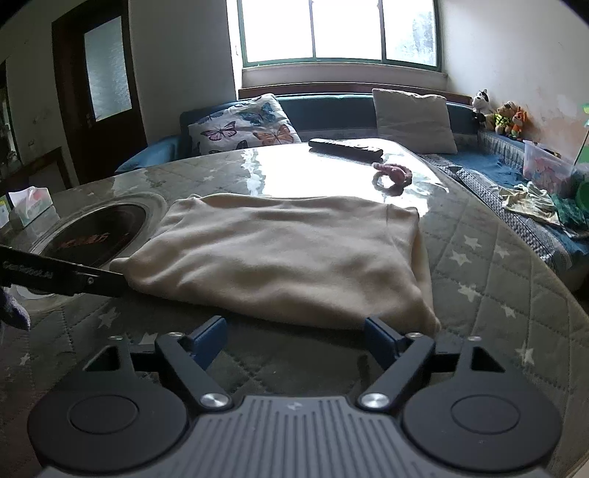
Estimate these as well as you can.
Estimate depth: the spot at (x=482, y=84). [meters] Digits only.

1.625

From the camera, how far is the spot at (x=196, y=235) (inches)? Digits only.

10.0

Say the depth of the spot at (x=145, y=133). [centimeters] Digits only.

180.5

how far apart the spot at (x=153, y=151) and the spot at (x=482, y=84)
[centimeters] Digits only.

268.8

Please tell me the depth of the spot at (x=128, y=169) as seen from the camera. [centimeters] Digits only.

118.7

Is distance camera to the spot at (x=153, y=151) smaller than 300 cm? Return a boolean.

True

